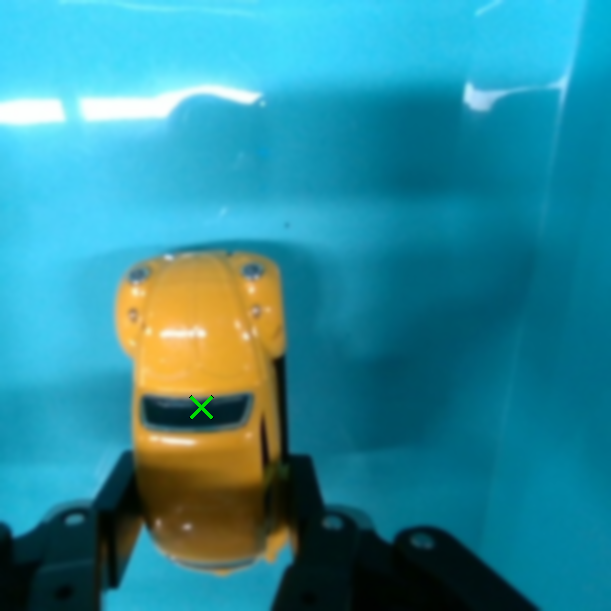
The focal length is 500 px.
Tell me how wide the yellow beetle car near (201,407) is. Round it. 4 cm.
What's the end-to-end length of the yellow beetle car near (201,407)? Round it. 9 cm.
